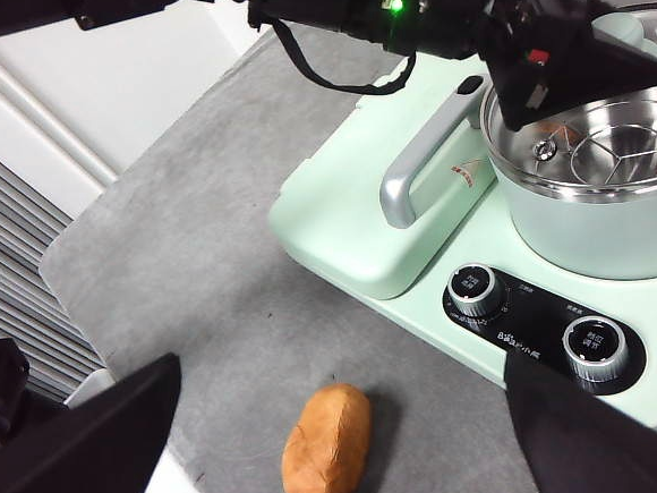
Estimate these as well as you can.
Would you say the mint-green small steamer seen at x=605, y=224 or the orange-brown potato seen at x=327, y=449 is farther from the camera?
The orange-brown potato.
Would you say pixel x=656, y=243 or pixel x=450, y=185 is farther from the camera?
Pixel x=450, y=185.
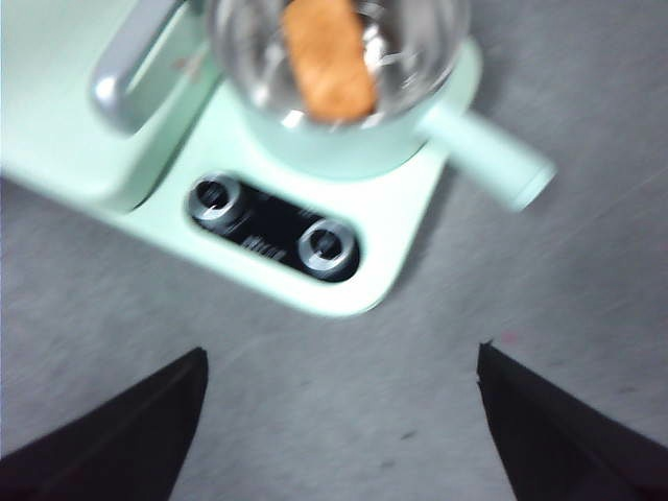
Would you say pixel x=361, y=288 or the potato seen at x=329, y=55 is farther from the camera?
Pixel x=361, y=288.
